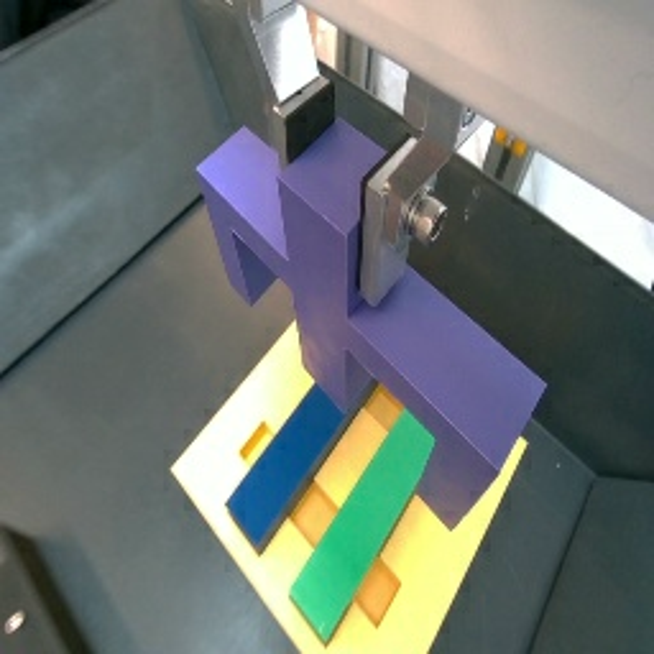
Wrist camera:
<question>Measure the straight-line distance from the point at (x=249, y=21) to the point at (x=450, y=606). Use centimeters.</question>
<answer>roughly 37.9 centimeters</answer>
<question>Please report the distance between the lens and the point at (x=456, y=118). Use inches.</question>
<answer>4.0 inches from the camera.</answer>
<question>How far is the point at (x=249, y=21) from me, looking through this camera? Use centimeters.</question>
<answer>The camera is 11.6 centimeters from the point at (x=249, y=21).</answer>
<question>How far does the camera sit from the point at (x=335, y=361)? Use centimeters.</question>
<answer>Looks like 18.1 centimeters.</answer>
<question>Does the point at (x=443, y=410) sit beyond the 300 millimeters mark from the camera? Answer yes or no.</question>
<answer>No</answer>
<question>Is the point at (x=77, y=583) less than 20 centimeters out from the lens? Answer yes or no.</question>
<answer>No</answer>
